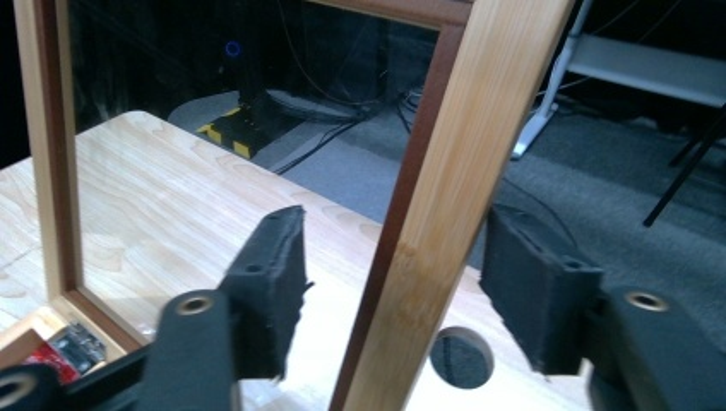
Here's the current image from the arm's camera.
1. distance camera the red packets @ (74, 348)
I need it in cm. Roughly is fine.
22cm
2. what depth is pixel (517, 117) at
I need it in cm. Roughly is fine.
7cm
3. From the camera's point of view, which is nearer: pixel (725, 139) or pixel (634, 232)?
Pixel (634, 232)
